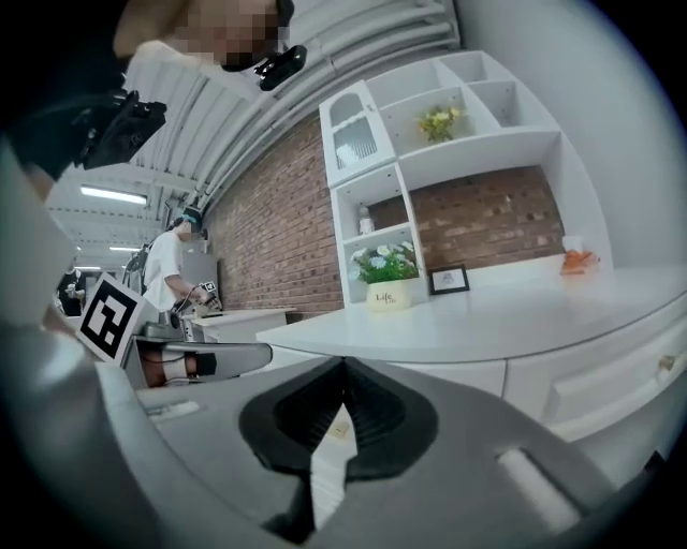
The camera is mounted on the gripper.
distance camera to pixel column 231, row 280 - 1760 millimeters
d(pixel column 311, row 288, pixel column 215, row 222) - 2363 millimeters
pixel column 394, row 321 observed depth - 300 millimeters
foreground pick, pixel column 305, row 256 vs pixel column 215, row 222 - pixel column 305, row 256
